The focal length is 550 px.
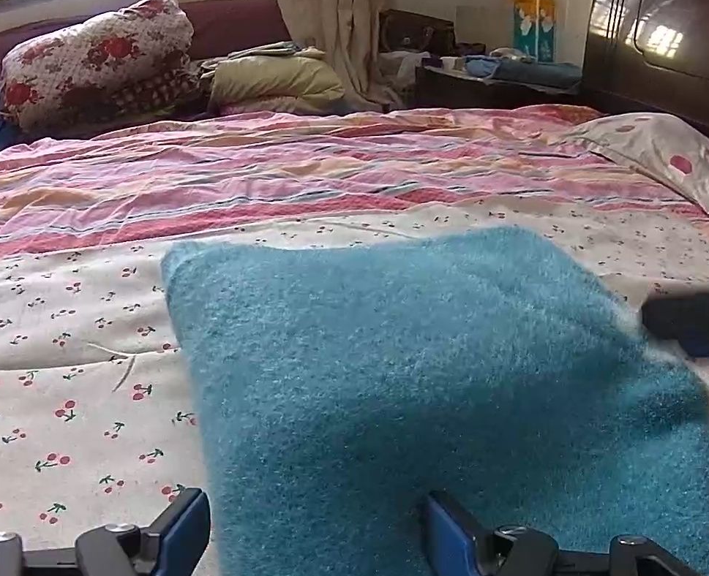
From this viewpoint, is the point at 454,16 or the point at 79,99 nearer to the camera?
the point at 79,99

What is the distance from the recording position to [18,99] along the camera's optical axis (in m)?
1.228

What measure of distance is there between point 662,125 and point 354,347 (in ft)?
3.096

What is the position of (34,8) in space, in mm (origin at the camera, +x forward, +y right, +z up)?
(1632, -1173, 1137)

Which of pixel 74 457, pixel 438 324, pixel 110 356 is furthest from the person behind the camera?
pixel 110 356

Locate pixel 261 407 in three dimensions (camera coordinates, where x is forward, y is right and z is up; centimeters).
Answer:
(16.3, -2.9, -3.7)

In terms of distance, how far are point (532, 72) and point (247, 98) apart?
2.581 ft

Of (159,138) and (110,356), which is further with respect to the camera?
(159,138)

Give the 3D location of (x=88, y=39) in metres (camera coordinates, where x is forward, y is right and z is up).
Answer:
(1.277, -0.711, 0.722)

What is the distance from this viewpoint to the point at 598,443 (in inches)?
6.64

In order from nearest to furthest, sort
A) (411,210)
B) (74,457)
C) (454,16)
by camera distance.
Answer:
(74,457), (411,210), (454,16)

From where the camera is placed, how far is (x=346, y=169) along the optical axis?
2.179 feet

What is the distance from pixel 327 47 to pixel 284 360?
189.7 cm

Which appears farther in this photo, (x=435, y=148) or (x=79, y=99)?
(x=79, y=99)

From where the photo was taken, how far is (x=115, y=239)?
47.8 cm

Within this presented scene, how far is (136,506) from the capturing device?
0.204m

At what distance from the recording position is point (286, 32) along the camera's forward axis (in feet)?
5.988

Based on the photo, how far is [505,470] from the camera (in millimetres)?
159

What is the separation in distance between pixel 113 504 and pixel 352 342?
0.416 ft

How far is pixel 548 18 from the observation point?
1.593 meters

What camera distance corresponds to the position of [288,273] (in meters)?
0.229

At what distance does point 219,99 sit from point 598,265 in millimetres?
1259

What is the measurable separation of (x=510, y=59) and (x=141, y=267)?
1.292m
